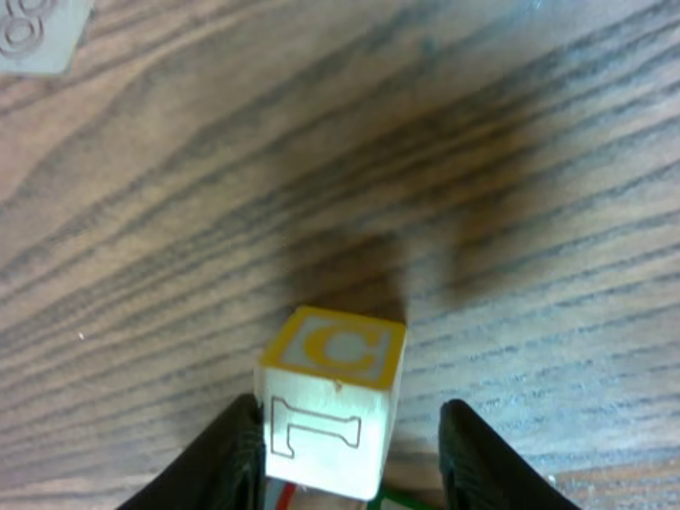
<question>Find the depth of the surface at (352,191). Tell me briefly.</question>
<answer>Its depth is about 11 centimetres.</answer>
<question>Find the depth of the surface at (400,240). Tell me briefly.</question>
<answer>Its depth is about 11 centimetres.</answer>
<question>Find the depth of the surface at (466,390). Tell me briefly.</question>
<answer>Its depth is about 12 centimetres.</answer>
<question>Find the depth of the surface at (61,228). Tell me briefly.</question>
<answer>Its depth is about 14 centimetres.</answer>
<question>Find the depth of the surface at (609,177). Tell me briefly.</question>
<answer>Its depth is about 10 centimetres.</answer>
